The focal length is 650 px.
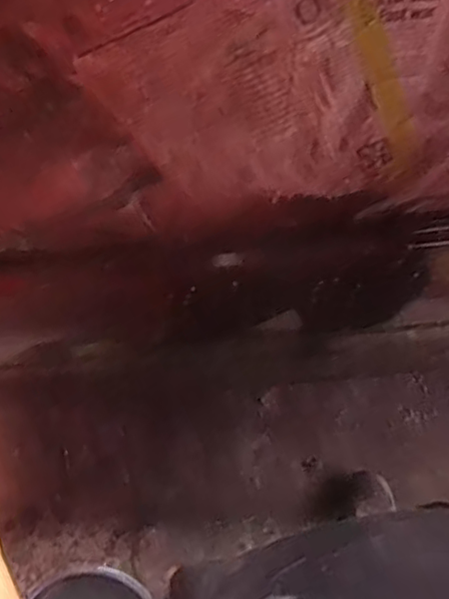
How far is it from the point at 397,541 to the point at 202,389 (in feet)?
3.153

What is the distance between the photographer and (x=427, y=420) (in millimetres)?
1427

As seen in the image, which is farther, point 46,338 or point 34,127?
point 46,338

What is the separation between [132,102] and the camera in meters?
0.404

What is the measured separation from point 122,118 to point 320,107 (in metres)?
0.131

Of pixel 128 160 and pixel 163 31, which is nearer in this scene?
pixel 163 31

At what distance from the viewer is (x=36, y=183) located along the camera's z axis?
0.463 metres

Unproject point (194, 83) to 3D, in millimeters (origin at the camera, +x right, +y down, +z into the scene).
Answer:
(-19, -136, 398)

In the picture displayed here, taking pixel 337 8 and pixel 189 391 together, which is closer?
pixel 337 8

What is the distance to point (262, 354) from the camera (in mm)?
1402

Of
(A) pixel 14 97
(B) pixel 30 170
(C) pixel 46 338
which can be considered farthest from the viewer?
(C) pixel 46 338

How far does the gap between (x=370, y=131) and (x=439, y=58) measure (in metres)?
0.067

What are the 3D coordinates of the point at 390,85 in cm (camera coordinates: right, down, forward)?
(10.8, -14.1, 42.4)

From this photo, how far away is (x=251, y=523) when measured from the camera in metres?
1.359

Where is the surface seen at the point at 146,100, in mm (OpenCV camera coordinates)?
(-50, -127, 402)

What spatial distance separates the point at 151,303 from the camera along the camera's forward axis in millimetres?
1392

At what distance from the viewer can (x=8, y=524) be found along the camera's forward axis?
127.1cm

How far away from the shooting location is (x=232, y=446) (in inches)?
54.98

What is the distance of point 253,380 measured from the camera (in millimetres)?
1413

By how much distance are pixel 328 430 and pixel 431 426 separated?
0.735 ft

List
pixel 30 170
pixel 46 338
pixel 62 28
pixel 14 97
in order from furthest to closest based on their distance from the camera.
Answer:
pixel 46 338 > pixel 30 170 > pixel 14 97 > pixel 62 28

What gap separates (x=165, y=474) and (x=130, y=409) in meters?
0.154

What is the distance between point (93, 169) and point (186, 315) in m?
0.957
